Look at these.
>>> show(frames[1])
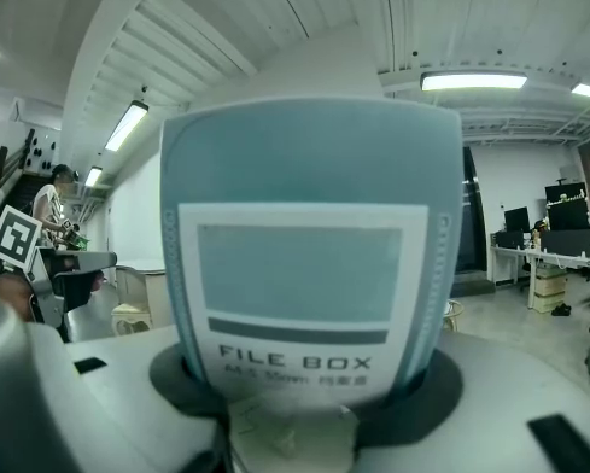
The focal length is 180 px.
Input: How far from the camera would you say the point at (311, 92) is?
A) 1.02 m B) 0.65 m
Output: A
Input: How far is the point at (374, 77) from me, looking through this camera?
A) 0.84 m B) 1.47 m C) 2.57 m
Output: A
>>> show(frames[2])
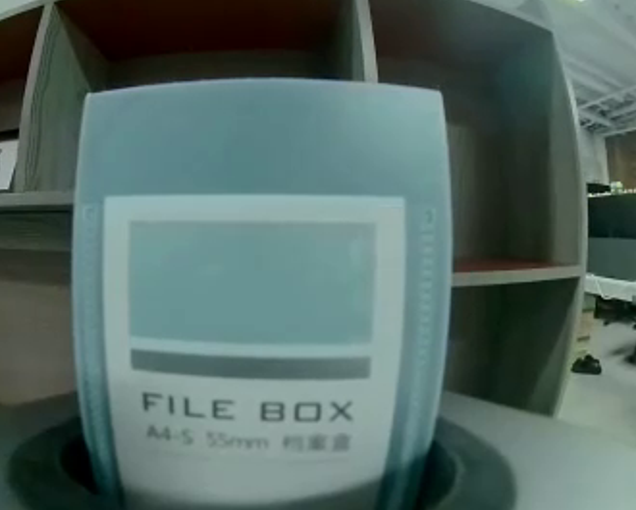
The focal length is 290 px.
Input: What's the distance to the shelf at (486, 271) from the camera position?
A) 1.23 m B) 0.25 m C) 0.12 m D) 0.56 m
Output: B
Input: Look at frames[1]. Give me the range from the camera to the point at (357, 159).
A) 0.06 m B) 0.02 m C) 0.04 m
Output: C
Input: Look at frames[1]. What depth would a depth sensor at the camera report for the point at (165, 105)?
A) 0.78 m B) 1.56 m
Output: B
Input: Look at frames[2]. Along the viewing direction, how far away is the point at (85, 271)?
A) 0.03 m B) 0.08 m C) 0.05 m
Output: C
